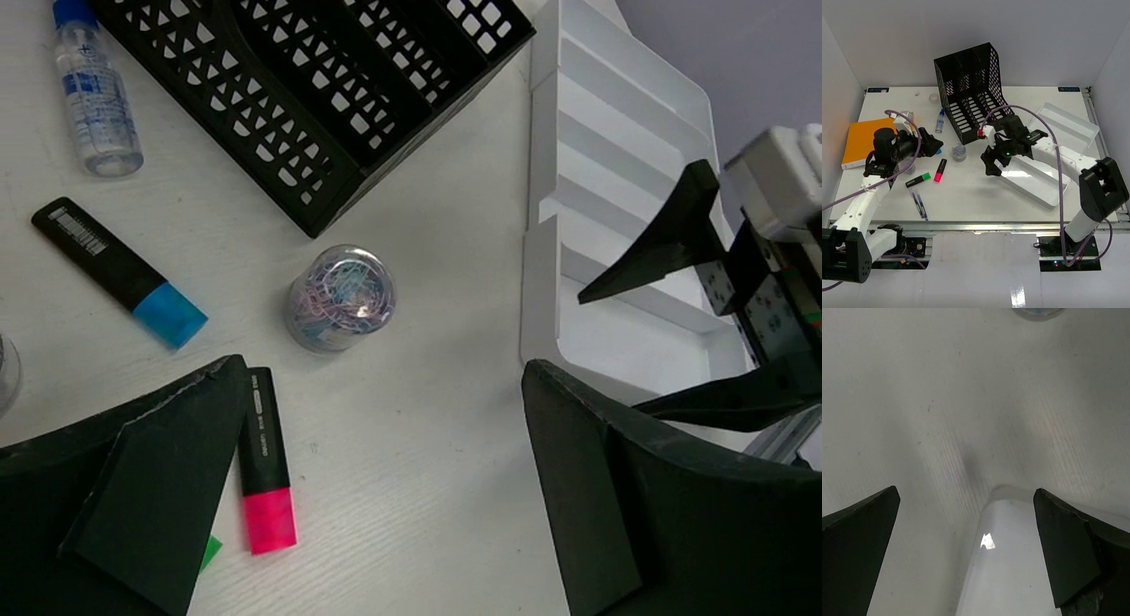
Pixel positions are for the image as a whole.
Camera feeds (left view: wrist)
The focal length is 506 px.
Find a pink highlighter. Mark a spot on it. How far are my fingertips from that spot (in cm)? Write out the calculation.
Where the fingertips would meet: pixel (383, 369), depth ~ 14.9 cm
Pink highlighter: pixel (266, 469), depth ~ 28.6 cm
Forward = object depth - fingertip depth = 28.6 - 14.9 = 13.7 cm
Right of the fingertips ~ -7.1 cm
Down from the fingertips ~ 7.2 cm
Straight-line distance = sqrt(forward**2 + right**2 + down**2) = sqrt(13.7**2 + (-7.1)**2 + 7.2**2) = 17.0 cm
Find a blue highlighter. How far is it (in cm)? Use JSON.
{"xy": [122, 272], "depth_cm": 27.9}
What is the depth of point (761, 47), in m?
0.65
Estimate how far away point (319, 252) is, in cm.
36.1
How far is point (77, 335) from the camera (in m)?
0.27
